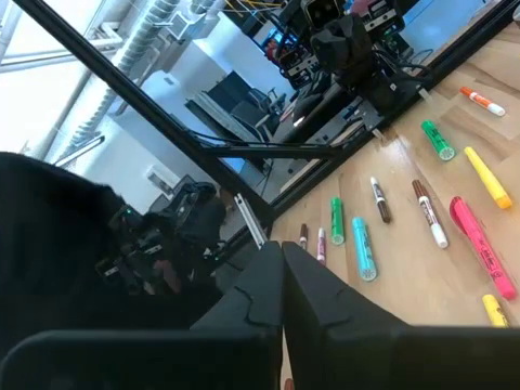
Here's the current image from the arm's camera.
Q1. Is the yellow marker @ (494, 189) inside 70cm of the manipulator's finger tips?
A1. Yes.

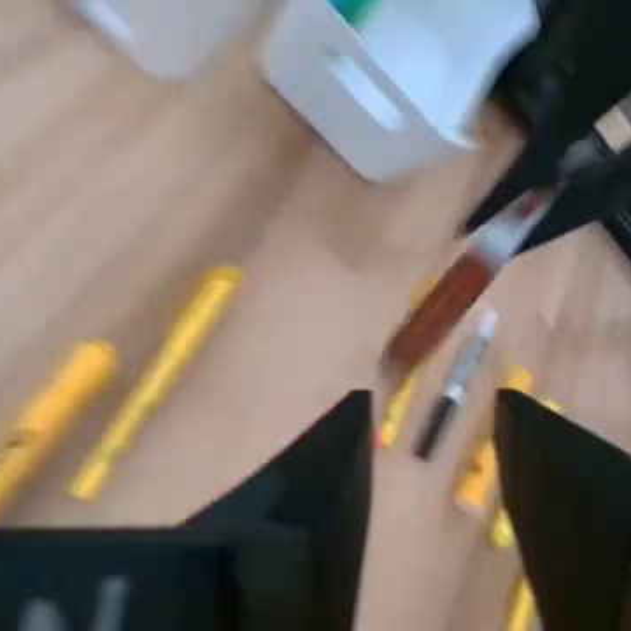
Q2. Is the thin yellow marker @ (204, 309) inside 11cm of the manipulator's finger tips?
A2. No.

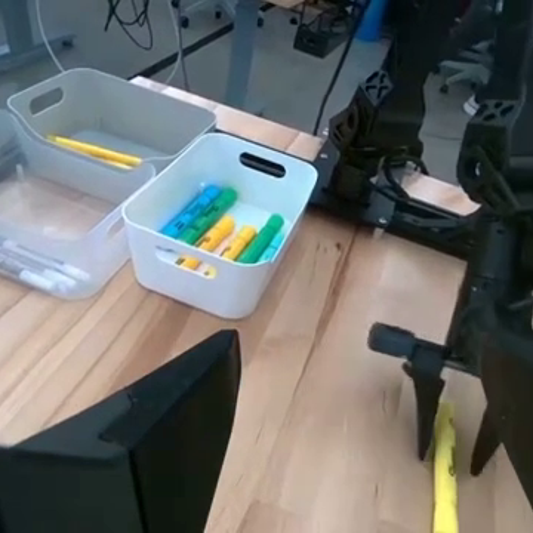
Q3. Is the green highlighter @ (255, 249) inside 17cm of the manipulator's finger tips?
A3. No.

